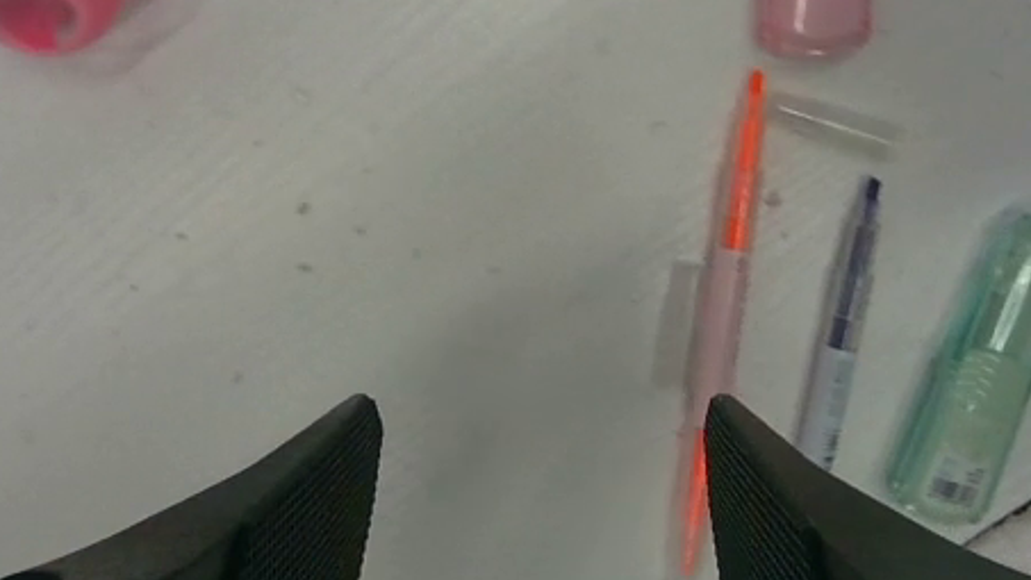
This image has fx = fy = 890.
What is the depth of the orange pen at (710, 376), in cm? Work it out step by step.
Physical span ≈ 13.9 cm
Endpoints: (681, 573), (756, 72)
Span in the image = √((756 - 681)² + (573 - 72)²) = 507 px
Distance from the camera = focal length · physical span / span in the image = 890 · 13.9 / 507 = 24.4 cm
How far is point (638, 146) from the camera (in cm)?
23.0
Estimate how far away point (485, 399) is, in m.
0.24
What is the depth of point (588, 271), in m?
0.24
